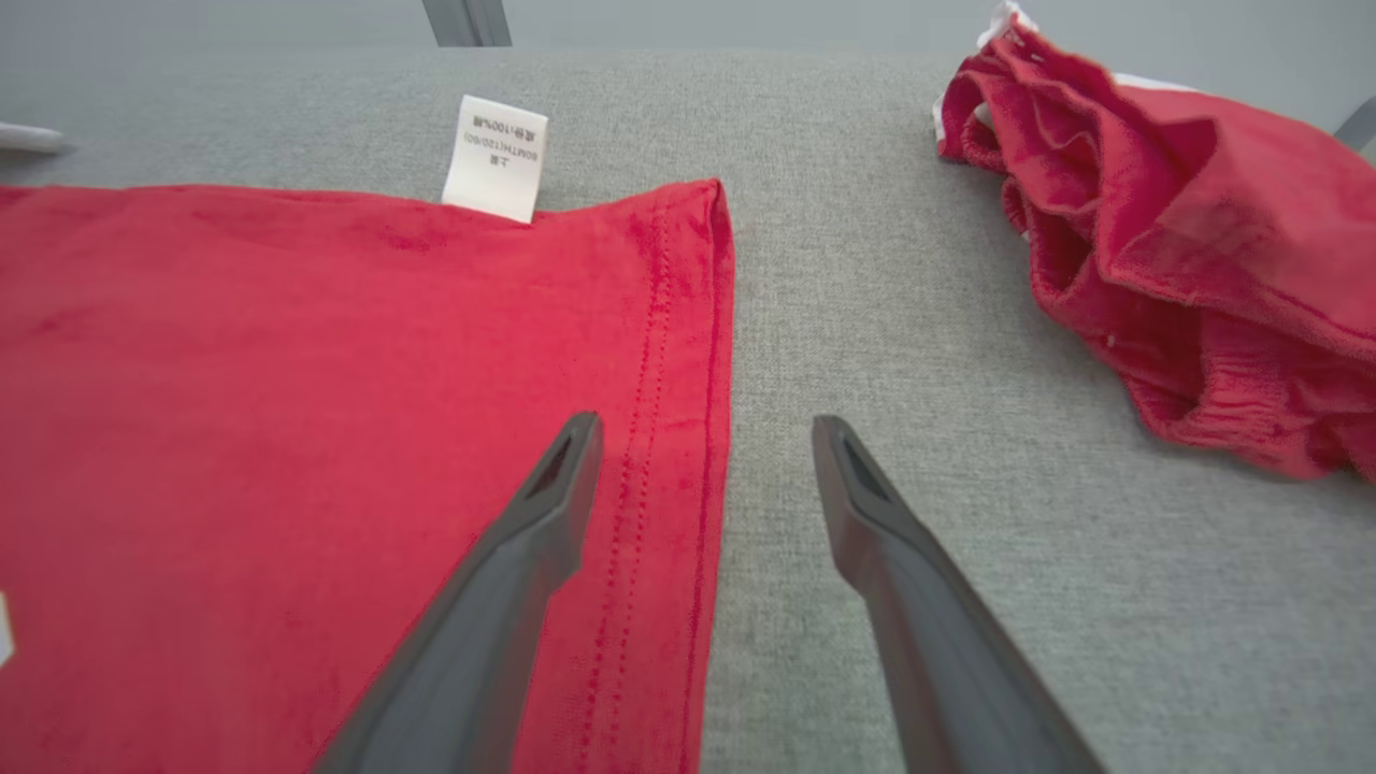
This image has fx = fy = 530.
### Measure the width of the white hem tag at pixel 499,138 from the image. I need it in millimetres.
26mm

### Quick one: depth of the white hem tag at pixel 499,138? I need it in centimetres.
15.4cm

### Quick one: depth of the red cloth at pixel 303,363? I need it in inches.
5.2in

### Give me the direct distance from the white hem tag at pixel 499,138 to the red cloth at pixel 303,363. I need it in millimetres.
81mm

